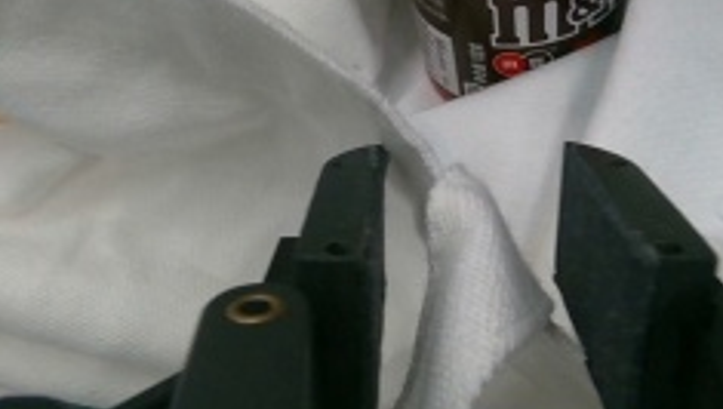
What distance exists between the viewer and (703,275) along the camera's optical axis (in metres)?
0.07

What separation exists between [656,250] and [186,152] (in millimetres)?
81

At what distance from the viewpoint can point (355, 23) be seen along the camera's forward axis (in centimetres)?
19.0

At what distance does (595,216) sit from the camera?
0.290 ft

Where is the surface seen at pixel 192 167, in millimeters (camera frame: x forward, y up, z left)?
(121, 7, 30)

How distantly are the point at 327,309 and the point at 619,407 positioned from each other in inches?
1.47

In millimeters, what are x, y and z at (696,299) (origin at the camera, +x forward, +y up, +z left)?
(71, -10, -37)

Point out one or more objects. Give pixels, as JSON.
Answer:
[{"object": "bag", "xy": [466, 256]}]

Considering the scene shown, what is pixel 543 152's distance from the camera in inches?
6.53

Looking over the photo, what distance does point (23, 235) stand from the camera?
11.8 cm

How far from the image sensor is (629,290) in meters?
0.08

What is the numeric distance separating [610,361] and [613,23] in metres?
0.12

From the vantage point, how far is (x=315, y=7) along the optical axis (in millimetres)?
184

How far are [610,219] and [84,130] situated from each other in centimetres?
8.3

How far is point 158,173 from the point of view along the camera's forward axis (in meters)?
0.12

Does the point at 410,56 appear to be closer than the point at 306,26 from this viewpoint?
No

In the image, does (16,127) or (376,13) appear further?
(376,13)

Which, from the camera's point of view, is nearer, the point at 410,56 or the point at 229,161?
the point at 229,161
